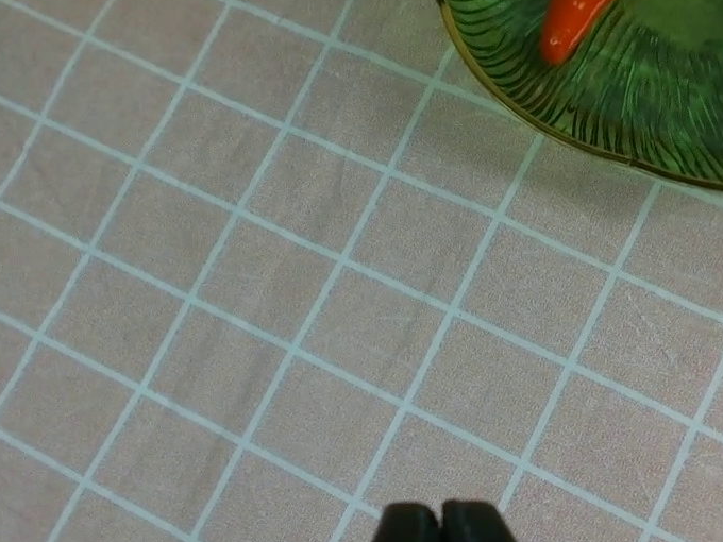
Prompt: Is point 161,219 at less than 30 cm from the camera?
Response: no

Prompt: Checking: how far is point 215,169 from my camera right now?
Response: 40.0 cm

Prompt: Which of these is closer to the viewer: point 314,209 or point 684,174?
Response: point 684,174

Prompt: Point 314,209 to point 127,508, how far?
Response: 13.6 cm

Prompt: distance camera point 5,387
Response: 39.0 cm

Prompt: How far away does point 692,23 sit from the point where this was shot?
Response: 38.0 cm

